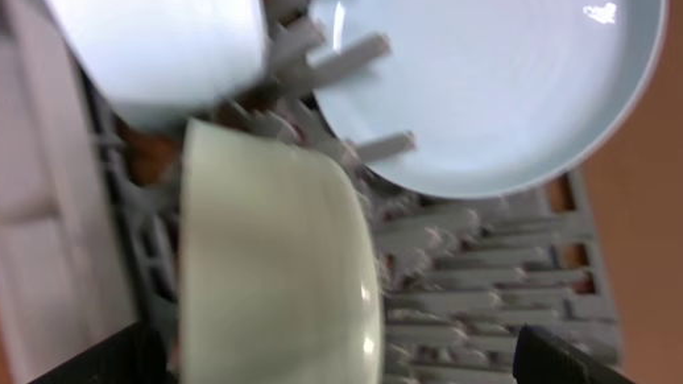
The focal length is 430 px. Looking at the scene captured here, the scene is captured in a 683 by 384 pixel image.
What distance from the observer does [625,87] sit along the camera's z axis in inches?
8.45

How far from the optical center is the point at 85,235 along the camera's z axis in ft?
0.309

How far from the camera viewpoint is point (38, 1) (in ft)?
0.314

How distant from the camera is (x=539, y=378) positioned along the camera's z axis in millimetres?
84

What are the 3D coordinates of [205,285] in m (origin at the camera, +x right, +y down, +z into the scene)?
(-0.030, 0.020, 0.092)

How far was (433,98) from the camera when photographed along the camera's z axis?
26.2cm

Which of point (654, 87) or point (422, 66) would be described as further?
point (654, 87)

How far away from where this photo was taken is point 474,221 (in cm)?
38.4

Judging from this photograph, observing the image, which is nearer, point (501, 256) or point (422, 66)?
point (422, 66)

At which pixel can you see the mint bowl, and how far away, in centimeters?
(273,281), 10.2 centimeters

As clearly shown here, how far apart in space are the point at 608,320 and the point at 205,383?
1.681 feet

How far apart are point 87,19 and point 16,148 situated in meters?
0.042

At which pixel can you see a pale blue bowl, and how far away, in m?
(499, 64), 0.248 m

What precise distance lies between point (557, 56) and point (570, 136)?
45 mm

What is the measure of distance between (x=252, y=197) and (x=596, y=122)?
197 mm

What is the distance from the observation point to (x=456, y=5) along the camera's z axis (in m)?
0.252

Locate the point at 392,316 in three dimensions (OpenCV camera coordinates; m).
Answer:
(0.038, 0.093, 0.324)

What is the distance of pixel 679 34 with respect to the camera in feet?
1.283

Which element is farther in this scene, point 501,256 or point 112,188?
point 501,256
